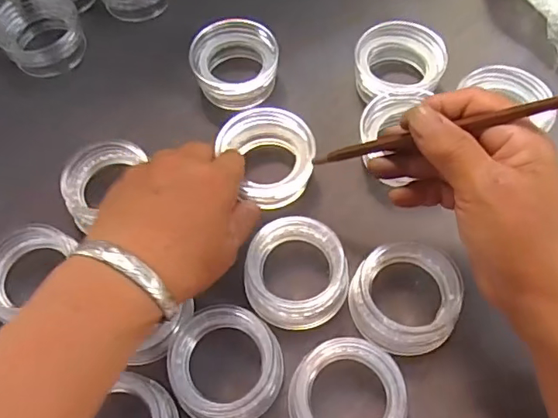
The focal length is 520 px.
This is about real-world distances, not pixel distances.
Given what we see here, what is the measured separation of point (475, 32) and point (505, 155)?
0.242 meters

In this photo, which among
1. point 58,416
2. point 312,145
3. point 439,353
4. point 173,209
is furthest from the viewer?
point 312,145

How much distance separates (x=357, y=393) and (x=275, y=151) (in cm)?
18.4

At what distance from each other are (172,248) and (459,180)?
144 millimetres

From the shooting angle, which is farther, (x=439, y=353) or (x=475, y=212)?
(x=439, y=353)

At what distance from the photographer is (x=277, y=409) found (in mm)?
312

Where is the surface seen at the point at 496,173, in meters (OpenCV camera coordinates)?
(0.102, -0.017, 0.246)

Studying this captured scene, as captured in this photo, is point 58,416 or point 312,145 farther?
point 312,145

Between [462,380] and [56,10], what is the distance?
430 mm

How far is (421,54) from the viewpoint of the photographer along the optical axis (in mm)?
409

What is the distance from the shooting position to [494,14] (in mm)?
459

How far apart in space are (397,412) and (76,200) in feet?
0.819

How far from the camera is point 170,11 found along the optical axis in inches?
18.86

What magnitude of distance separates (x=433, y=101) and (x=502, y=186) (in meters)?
0.063

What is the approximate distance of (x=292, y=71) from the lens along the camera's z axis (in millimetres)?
439

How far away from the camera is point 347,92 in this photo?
42.8cm

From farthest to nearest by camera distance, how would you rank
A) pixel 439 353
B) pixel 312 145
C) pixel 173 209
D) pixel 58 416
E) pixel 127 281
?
1. pixel 312 145
2. pixel 439 353
3. pixel 173 209
4. pixel 127 281
5. pixel 58 416

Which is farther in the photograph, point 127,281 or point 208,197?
point 208,197

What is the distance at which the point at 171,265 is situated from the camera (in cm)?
25.4

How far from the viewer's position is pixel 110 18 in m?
0.479

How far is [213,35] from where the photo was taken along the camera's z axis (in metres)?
0.410

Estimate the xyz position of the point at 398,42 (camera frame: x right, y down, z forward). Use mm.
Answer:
(93, -130, 408)

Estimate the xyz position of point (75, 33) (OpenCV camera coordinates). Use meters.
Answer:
(-0.173, -0.149, 0.446)
